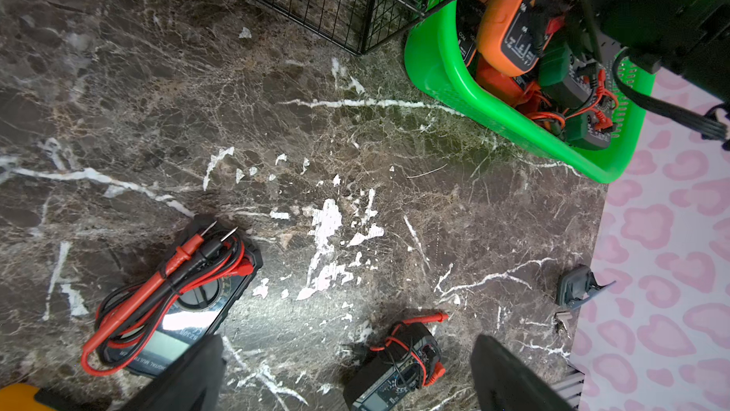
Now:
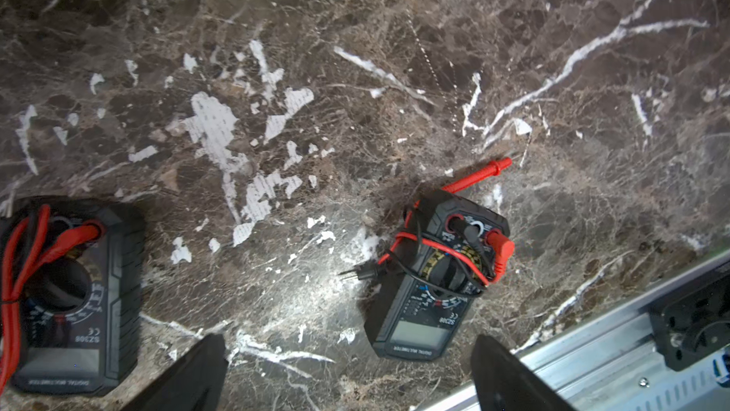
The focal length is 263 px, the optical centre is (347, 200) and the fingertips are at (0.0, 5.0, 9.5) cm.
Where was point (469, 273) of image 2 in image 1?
[419, 377]
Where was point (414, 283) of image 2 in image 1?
[393, 373]
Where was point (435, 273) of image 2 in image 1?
[404, 370]
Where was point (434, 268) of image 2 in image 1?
[406, 368]
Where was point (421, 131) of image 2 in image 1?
[418, 280]
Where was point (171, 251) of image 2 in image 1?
[256, 286]
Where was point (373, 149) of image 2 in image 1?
[394, 278]
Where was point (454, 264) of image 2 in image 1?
[415, 369]
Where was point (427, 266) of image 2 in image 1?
[403, 366]
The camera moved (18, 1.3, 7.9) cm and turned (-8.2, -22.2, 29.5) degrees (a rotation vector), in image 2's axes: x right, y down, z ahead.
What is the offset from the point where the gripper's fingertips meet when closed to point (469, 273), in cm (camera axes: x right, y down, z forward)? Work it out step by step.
In image 1: (419, 377)
Lens distortion: small
Corrected for the turn = (419, 377) rotated by (8.2, 22.2, -29.5) degrees = (625, 272)
Parallax in x = 625 - 469 = 156 px
Pixels from centre = 625 - 347 = 278 px
Depth = (focal length × move right - pixels from centre × move ahead) / parallax = (263 × 18 - 278 × 7.9) / 156 = (4734 - 2196.2) / 156 = 2537.8 / 156 = 16.3 cm
Right of the camera ≈ 7.5 cm
Down from the camera ≈ 4.2 cm
From the fingertips = (right, down, depth) - fingertips = (7.5, 4.2, 16.3) - (0.0, 5.0, 9.5) = (7.5, -0.8, 6.8) cm
Would the fingertips close on that exact spot? no
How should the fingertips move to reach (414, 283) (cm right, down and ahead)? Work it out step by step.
In image 1: (393, 373)
Lens distortion: small
Corrected for the turn = (393, 373) rotated by (8.2, 22.2, -29.5) degrees = (587, 278)
Parallax in x = 587 - 414 = 173 px
Pixels from centre = 587 - 347 = 240 px
Depth = (focal length × move right - pixels from centre × move ahead) / parallax = (263 × 18 - 240 × 7.9) / 173 = (4734 - 1896) / 173 = 2838 / 173 = 16.4 cm
Right of the camera ≈ 4.2 cm
Down from the camera ≈ 4.8 cm
From the fingertips = (right, down, depth) - fingertips = (4.2, 4.8, 16.4) - (0.0, 5.0, 9.5) = (4.2, -0.2, 6.9) cm
Would the fingertips close on that exact spot? no
